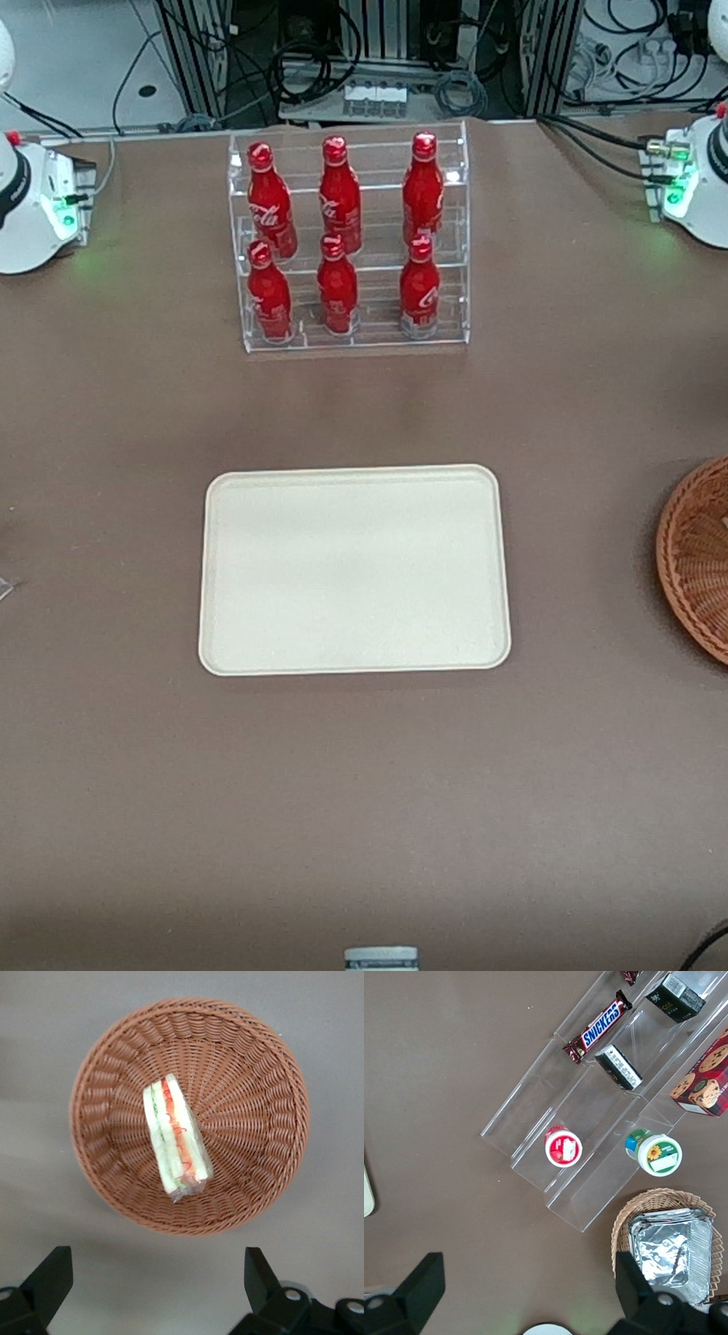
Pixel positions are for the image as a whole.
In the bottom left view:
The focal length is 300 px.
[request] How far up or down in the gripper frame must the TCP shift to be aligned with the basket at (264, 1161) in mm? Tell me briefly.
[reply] It's 6 mm up.
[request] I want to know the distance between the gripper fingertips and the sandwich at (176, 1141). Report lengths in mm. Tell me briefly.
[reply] About 172 mm.
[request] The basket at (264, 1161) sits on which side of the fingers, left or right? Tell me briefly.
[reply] Easy: right.
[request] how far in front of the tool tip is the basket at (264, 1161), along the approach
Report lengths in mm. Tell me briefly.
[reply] I'd say 243 mm.
